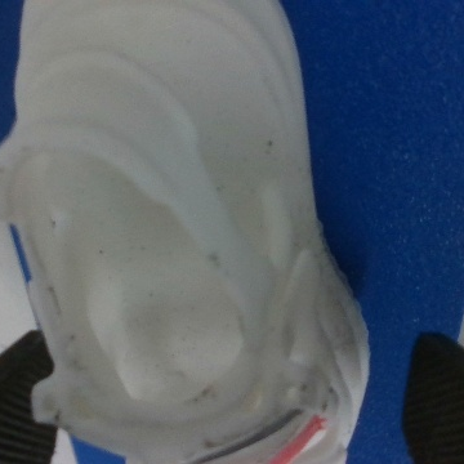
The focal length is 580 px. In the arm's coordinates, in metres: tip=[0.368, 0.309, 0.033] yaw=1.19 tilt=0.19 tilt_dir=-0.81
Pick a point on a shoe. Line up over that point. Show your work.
Shoe: pixel (186, 219)
Spot straight below the gripper: (224, 392)
Gap right in the image ≈ -0.008 m
Gap up in the image ≈ 0.034 m
Image right, in the arm's axes = (cos(yaw), sin(yaw)) = (cos(1.19), sin(1.19)) = (0.372, 0.928)
Image up, in the arm's axes = (-sin(yaw), cos(yaw)) = (-0.928, 0.372)
Move = gap right × image right + gap up × image up = -0.008 × (0.372, 0.928) + 0.034 × (-0.928, 0.372) = (-0.035, 0.005) m
Goal = tip + move = (0.368, 0.309) + (-0.035, 0.005) = (0.333, 0.314) m
Length of the move = √((-0.035)² + 0.005²) = 0.035 m
Already lined up (within 0.02 m)? 0.035 ≥ 0.02, so no
